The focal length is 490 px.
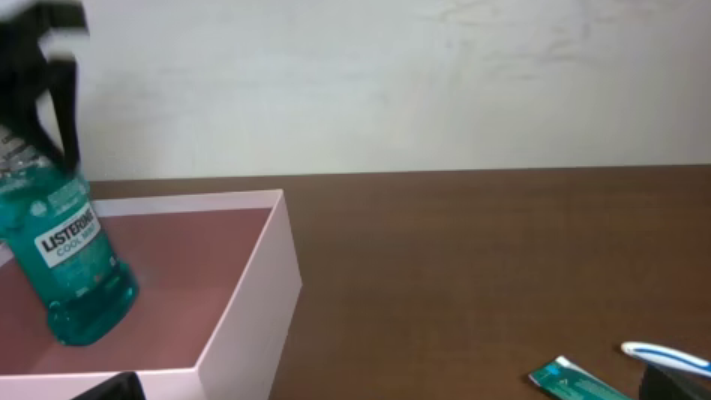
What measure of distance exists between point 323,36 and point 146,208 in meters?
0.298

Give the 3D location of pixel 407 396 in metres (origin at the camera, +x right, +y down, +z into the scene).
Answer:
(0.033, 0.126, 0.305)

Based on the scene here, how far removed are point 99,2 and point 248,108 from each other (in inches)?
8.33

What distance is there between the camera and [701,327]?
0.328m

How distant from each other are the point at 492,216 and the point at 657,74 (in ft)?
0.834

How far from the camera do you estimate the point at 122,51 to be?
632 millimetres

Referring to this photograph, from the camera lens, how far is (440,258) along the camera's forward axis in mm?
444

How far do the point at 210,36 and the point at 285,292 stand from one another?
0.372m

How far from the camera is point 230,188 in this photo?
0.653m

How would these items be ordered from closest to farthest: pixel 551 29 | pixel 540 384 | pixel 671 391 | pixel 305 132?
1. pixel 671 391
2. pixel 540 384
3. pixel 551 29
4. pixel 305 132

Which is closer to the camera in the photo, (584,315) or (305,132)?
(584,315)

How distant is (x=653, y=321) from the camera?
1.115 feet

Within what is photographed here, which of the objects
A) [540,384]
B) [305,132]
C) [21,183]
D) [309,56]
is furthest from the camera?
[305,132]

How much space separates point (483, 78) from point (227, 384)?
1.489 ft

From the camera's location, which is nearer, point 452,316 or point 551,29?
point 452,316

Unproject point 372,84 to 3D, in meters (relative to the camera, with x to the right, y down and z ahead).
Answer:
(0.022, -0.140, 0.596)

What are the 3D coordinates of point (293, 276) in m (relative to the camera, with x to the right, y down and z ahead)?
(-0.051, 0.063, 0.402)

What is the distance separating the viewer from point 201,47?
0.612 m

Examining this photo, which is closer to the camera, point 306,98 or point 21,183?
point 21,183

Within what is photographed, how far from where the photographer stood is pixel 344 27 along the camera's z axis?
0.572 m

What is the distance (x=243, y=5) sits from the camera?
580mm

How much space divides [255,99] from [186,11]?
0.416ft

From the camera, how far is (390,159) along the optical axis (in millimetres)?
636
